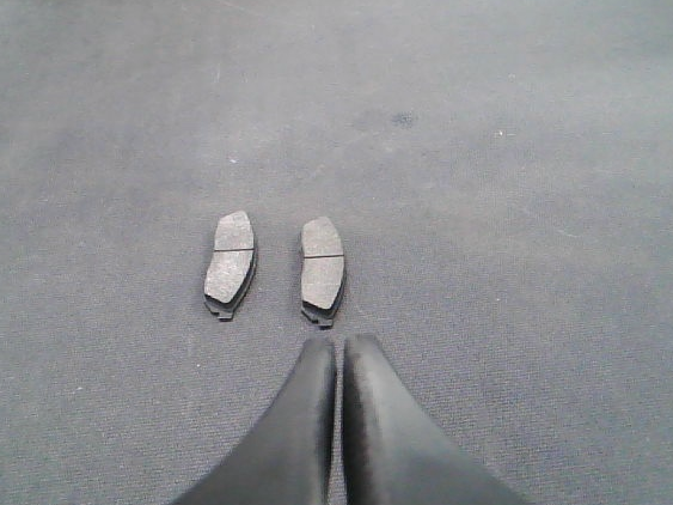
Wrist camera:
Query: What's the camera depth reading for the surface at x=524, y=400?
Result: 40 cm.
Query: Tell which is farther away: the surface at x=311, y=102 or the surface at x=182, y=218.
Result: The surface at x=311, y=102.
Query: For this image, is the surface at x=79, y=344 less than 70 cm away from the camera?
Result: Yes.
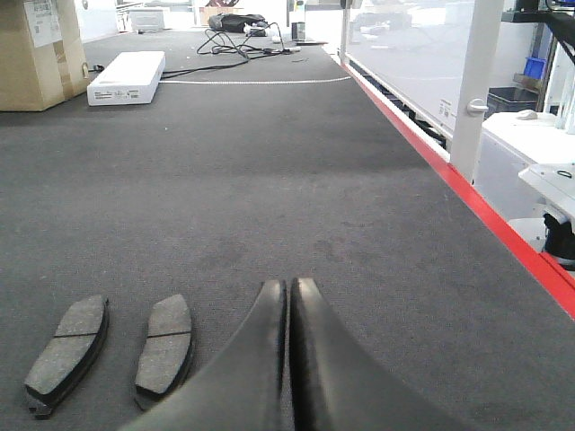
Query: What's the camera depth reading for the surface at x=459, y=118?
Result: 67 cm.
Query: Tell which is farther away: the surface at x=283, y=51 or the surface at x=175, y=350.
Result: The surface at x=283, y=51.
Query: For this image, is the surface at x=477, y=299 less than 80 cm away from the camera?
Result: Yes.
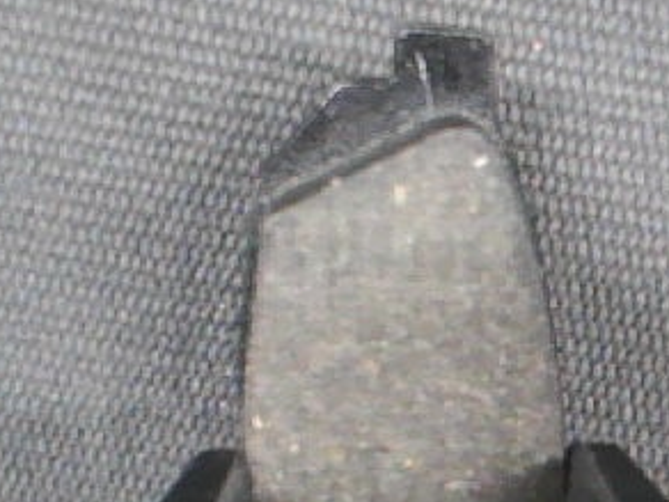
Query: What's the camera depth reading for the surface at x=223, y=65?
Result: 15 cm.
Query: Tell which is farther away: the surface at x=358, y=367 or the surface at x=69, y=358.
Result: The surface at x=69, y=358.
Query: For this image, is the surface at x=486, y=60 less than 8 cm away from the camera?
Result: No.
